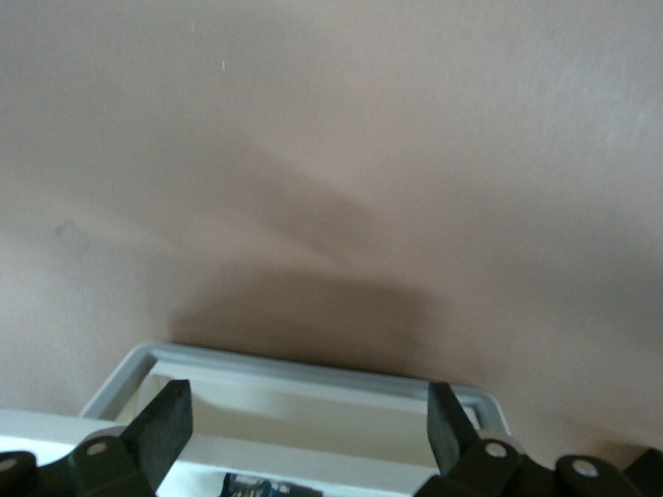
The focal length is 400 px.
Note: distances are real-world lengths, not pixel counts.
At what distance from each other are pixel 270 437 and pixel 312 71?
28.2 centimetres

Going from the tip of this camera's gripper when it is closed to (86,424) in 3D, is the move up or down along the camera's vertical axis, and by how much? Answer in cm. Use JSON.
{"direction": "down", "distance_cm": 3.5}

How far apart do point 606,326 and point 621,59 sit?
0.17 metres

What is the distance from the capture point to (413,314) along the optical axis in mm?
291

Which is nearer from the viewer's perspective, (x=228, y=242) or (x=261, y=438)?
(x=228, y=242)

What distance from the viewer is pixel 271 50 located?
8.86 inches

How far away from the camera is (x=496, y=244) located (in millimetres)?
259

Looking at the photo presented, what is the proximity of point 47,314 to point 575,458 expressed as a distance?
1.261 ft

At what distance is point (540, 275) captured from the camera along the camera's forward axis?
26.5 cm

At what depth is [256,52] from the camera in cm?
22.7

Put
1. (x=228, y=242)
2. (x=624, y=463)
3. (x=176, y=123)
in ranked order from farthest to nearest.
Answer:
(x=624, y=463) → (x=228, y=242) → (x=176, y=123)

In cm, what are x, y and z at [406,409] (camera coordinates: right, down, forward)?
(5.4, 11.9, 30.4)

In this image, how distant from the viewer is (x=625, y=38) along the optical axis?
0.662 ft

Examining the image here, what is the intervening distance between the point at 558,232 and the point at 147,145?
26.8 cm

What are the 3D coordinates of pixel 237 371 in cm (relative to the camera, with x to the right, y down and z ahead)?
(-7.5, 9.1, 31.0)

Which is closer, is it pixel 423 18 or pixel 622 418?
pixel 423 18

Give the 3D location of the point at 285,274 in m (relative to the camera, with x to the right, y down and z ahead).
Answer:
(-0.036, 0.016, 0.290)

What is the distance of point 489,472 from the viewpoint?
0.10 meters

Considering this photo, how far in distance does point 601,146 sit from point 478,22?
0.10 metres

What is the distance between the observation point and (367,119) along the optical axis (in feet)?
0.77

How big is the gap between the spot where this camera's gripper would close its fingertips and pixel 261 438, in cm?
20.2

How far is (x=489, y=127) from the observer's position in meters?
0.23

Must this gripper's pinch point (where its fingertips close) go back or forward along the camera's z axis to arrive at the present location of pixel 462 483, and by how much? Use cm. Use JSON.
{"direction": "back", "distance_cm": 7.7}

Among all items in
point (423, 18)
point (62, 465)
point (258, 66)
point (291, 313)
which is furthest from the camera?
point (291, 313)

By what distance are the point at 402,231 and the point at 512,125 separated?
8.9cm

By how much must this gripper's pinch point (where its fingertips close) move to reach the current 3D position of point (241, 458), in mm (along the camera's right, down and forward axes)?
(-39, 46, 46)
